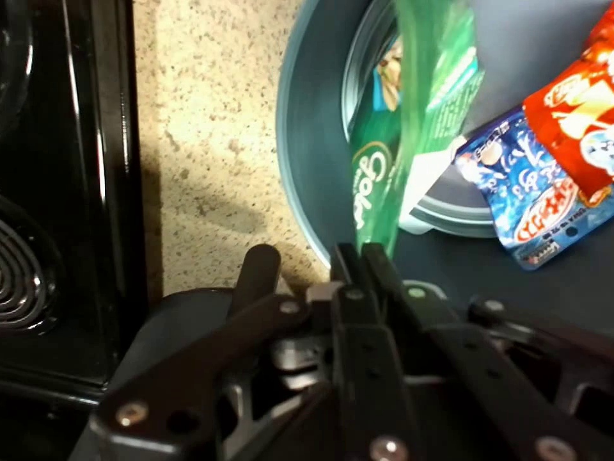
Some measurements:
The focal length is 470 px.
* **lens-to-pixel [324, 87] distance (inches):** 11.9
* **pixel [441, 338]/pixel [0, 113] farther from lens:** pixel [0, 113]
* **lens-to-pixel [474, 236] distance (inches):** 15.0
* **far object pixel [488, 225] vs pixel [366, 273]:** pixel [488, 225]
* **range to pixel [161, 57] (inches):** 15.0
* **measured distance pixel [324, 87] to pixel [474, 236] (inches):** 6.9
